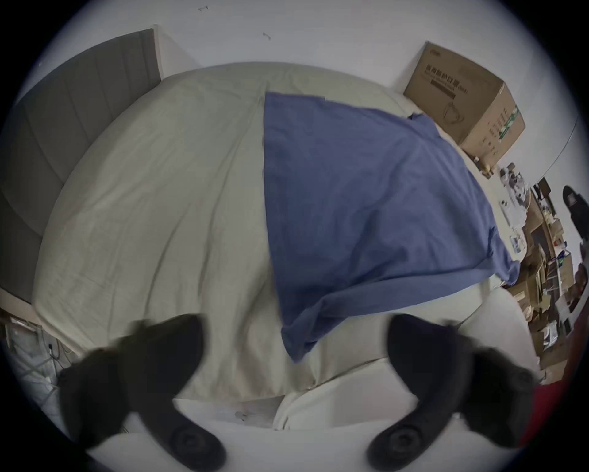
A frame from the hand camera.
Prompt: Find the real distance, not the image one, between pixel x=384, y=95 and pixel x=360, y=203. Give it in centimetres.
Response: 78.2 centimetres

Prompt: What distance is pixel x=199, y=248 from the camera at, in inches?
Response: 6.1 inches

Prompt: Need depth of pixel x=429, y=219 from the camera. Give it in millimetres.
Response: 211 millimetres

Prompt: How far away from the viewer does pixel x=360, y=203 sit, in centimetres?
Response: 20.1 centimetres

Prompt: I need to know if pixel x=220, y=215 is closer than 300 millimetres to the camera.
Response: yes

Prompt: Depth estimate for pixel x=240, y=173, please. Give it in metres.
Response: 0.203 metres

